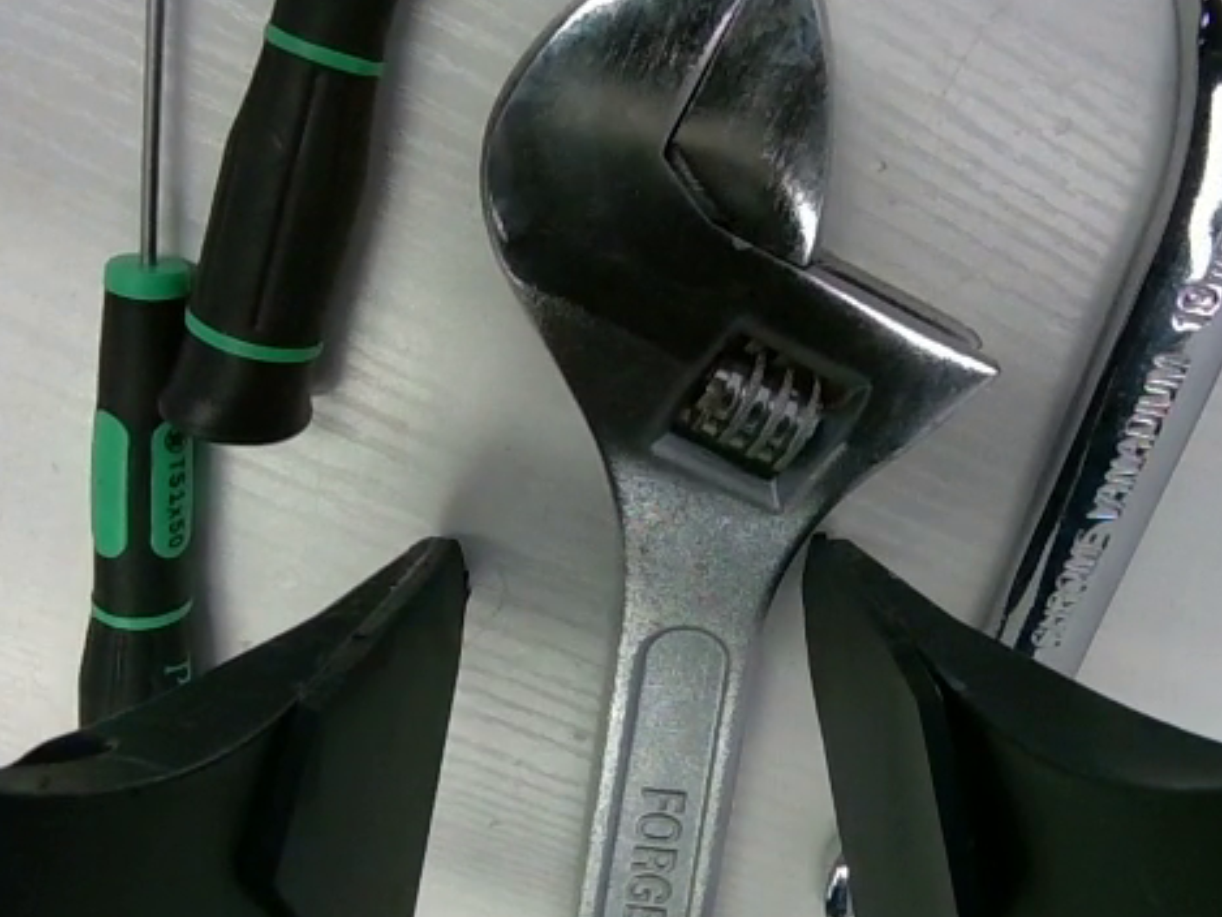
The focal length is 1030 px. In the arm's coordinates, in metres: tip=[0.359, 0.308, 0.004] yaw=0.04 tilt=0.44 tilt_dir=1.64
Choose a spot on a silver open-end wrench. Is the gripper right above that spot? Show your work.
Silver open-end wrench: pixel (1184, 368)
Where the gripper would land: (629, 558)
Gap right in the picture ≈ 0.072 m
Gap up in the picture ≈ 0.031 m
Picture right, in the arm's axes = (cos(yaw), sin(yaw)) = (cos(0.04), sin(0.04)) = (0.999, 0.040)
Picture up, in the arm's axes = (-sin(yaw), cos(yaw)) = (-0.040, 0.999)
Move = gap right · picture right + gap up · picture up = 0.072 · (0.999, 0.040) + 0.031 · (-0.040, 0.999) = (0.071, 0.034) m
New position = tip + move = (0.359, 0.308) + (0.071, 0.034) = (0.430, 0.342) m
Length of the move = √(0.071² + 0.034²) = 0.079 m
Lined up (within 0.02 m)? 0.079 ≥ 0.02, so no
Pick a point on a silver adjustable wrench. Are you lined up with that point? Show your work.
Silver adjustable wrench: pixel (691, 316)
Where the gripper would land: (629, 558)
Gap right in the picture ≈ 0.009 m
Gap up in the picture ≈ 0.042 m
Picture right, in the arm's axes = (cos(yaw), sin(yaw)) = (cos(0.04), sin(0.04)) = (0.999, 0.040)
Picture up, in the arm's axes = (-sin(yaw), cos(yaw)) = (-0.040, 0.999)
Move = gap right · picture right + gap up · picture up = 0.009 · (0.999, 0.040) + 0.042 · (-0.040, 0.999) = (0.007, 0.042) m
New position = tip + move = (0.359, 0.308) + (0.007, 0.042) = (0.366, 0.350) m
Length of the move = √(0.007² + 0.042²) = 0.043 m
Lined up (within 0.02 m)? 0.043 ≥ 0.02, so no
